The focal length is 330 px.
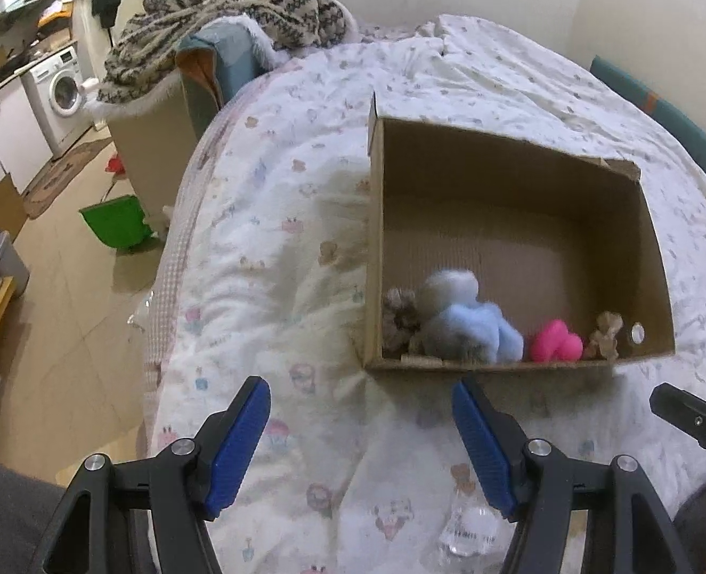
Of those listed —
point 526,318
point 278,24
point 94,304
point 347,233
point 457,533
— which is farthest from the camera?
point 94,304

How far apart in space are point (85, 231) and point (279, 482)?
1.456 meters

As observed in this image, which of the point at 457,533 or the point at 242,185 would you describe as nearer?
the point at 457,533

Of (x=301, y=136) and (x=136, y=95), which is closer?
(x=301, y=136)

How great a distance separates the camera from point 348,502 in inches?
7.57

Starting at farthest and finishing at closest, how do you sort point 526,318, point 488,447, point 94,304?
1. point 94,304
2. point 526,318
3. point 488,447

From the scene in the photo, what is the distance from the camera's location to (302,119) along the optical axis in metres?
0.441

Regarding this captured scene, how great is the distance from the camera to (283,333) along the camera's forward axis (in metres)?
0.277

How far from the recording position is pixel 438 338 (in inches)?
8.48

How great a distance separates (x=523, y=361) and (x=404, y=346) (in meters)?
0.115

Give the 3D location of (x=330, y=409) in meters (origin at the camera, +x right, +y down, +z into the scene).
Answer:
(-0.017, 0.090, 0.229)

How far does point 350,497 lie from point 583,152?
79.5 cm

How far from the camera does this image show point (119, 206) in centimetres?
81.9

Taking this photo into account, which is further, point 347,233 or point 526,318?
point 347,233

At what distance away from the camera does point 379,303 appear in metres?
0.186

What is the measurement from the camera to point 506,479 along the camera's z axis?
0.064 m

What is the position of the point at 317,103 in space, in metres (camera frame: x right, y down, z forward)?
(-0.065, -0.331, 0.523)

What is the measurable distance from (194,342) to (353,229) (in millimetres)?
197

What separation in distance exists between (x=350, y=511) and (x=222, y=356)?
155 millimetres

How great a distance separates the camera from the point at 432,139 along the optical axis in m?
0.243

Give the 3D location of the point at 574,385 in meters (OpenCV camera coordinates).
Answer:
(0.213, 0.094, 0.254)

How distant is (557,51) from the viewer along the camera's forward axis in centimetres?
113.2

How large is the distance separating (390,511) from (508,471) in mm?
169
